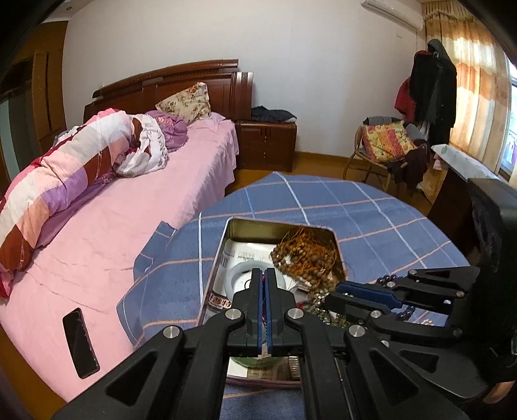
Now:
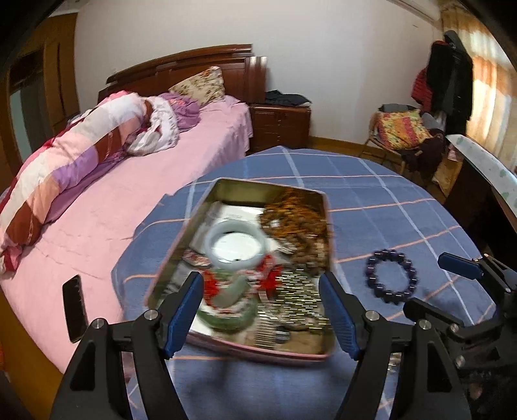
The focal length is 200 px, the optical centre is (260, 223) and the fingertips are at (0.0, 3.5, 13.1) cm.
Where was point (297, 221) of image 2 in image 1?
[310, 258]
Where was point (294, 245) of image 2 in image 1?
[310, 282]
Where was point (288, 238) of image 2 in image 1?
[304, 276]
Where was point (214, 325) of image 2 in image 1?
[248, 365]
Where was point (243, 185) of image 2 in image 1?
[254, 223]
